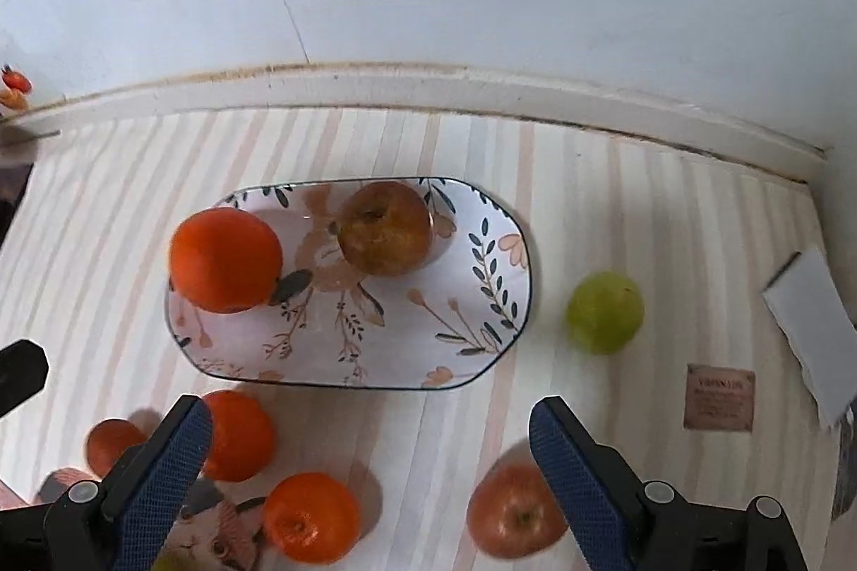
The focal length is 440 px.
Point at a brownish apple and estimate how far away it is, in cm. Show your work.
Location: (385, 228)
Opposite edges: (337, 229), (433, 229)
Span in pixels = 433 - 337 = 96 px
Actual span ≈ 6.3 cm
Depth = focal length * actual span / span in pixels = 440 * 6.3 / 96 = 28.9 cm
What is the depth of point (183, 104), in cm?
43.4
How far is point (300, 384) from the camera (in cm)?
28.2
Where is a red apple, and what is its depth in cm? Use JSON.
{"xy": [514, 512], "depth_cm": 20.0}
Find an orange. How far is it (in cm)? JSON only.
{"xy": [310, 517], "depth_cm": 23.1}
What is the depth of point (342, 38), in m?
0.335
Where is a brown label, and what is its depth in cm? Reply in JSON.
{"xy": [720, 397], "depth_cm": 24.3}
